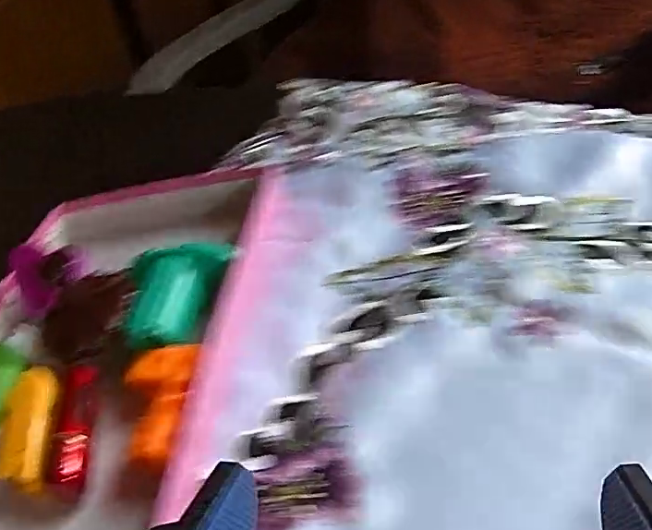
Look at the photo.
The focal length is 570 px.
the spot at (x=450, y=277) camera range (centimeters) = 29.5
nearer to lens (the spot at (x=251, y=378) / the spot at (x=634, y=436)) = spot at (x=634, y=436)
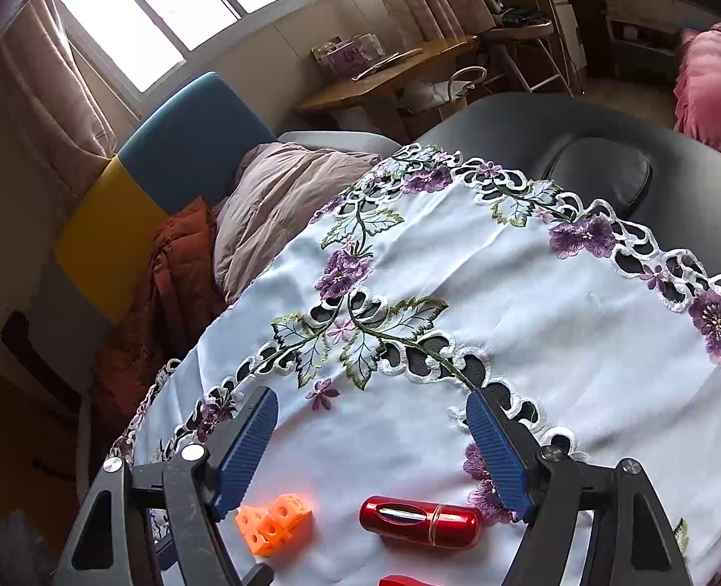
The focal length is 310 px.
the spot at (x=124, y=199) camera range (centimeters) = 64.4
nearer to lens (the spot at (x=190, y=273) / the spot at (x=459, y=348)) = spot at (x=459, y=348)
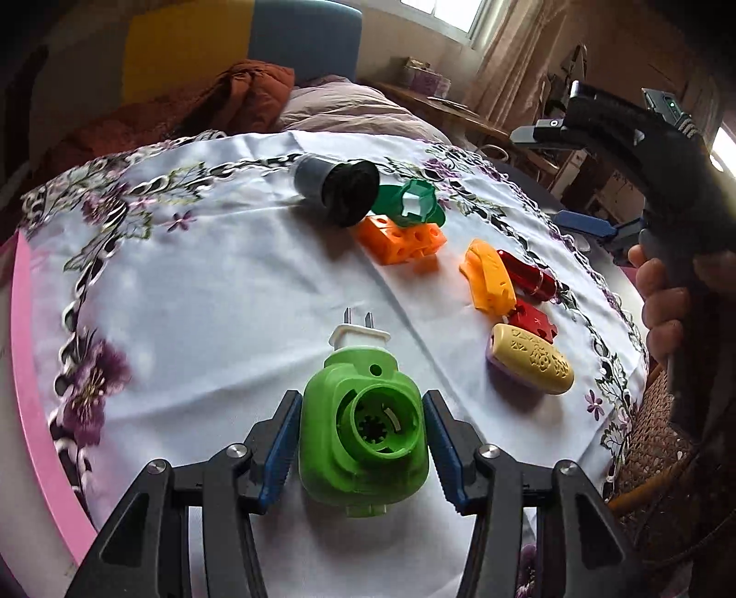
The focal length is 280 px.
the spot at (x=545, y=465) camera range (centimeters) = 13.5
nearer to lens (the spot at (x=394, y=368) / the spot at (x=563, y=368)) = spot at (x=394, y=368)
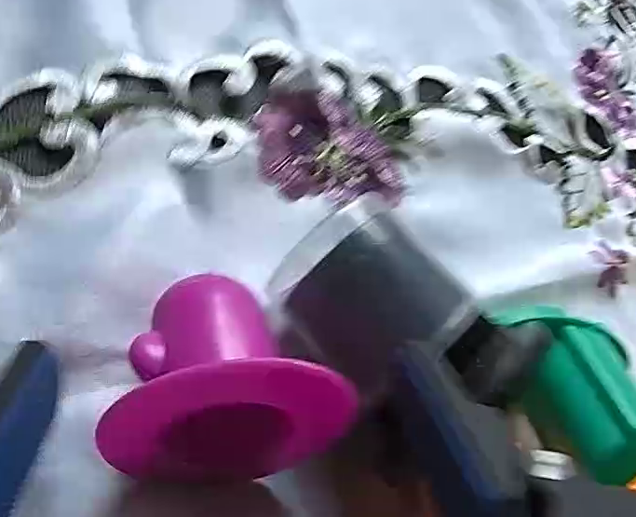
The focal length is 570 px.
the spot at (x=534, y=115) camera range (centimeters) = 26.1
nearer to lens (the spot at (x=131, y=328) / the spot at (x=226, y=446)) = spot at (x=226, y=446)
